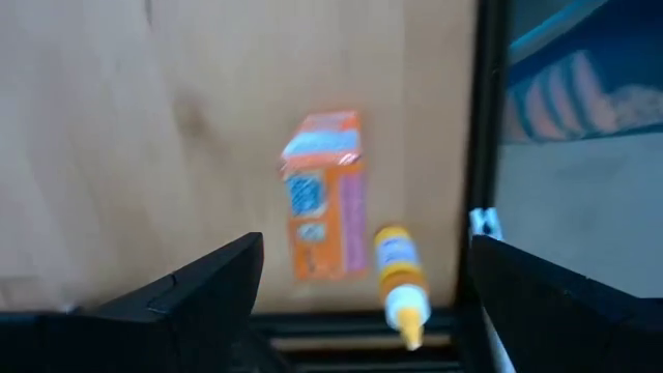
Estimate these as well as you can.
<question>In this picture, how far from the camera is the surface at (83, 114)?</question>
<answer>The surface at (83, 114) sits about 27 cm away.</answer>
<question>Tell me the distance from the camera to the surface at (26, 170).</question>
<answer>29 cm or so.</answer>
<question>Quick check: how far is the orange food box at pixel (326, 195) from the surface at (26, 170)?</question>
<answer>It's about 30 cm.</answer>
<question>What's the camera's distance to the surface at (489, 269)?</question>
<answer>9 cm, roughly.</answer>
